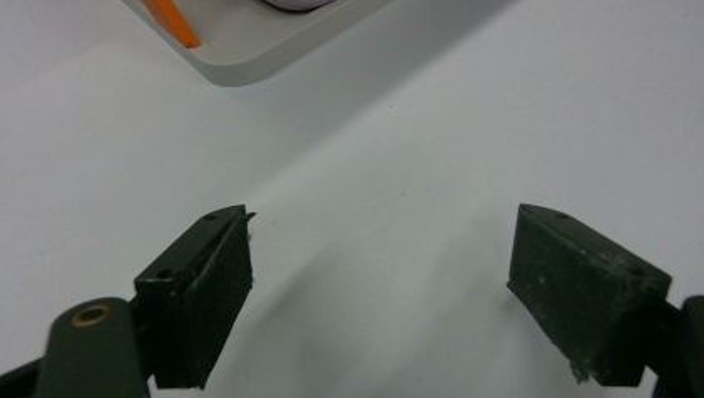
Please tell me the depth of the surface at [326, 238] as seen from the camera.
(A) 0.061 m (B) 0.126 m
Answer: B
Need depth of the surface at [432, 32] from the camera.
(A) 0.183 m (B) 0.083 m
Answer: A
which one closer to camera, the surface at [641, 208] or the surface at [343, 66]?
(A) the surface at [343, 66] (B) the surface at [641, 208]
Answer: B
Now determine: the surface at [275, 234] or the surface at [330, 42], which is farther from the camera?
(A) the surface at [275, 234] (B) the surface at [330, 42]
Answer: B
